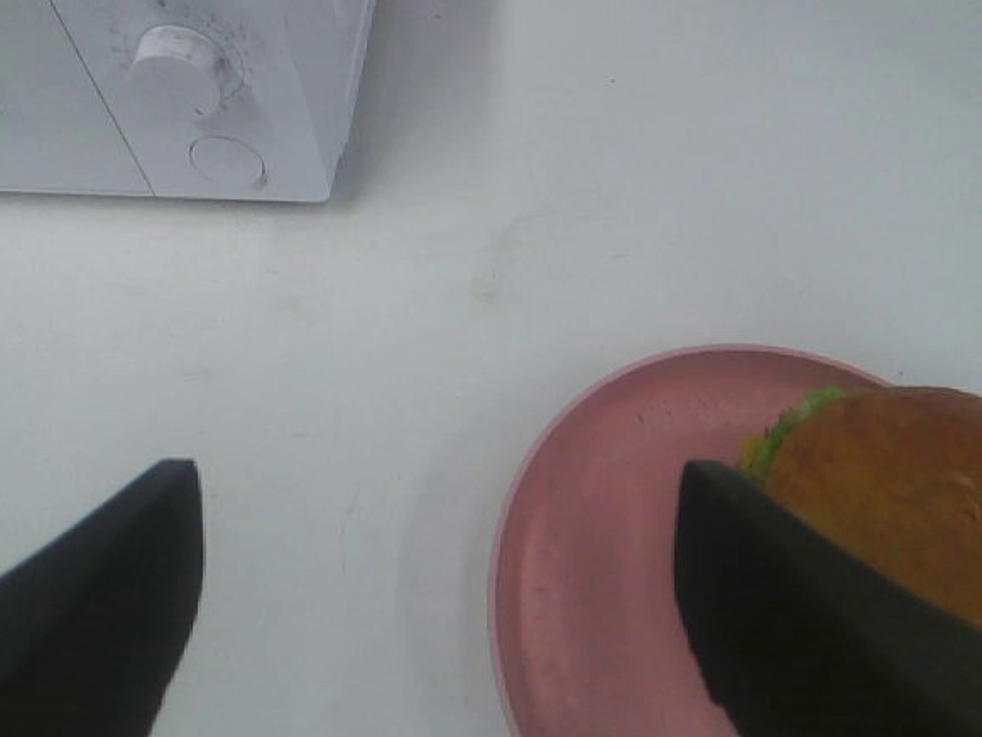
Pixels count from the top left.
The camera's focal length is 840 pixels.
- how far left right up down to get on the pink plate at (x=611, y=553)
(A) right 7.2 cm, then down 14.4 cm (B) right 7.2 cm, then up 14.4 cm (C) left 7.2 cm, then up 14.4 cm (D) left 7.2 cm, then down 14.4 cm
- A
- To grab the burger, do I steer left or right?
(A) left (B) right
- B
- if the hand moves 5 cm straight ahead, does it still fall short of the burger
(A) Yes (B) No
- A
- What is the forward (approach-axis) distance from the jaw tips to the pink plate?
(A) 31.4 cm (B) 17.8 cm
- B
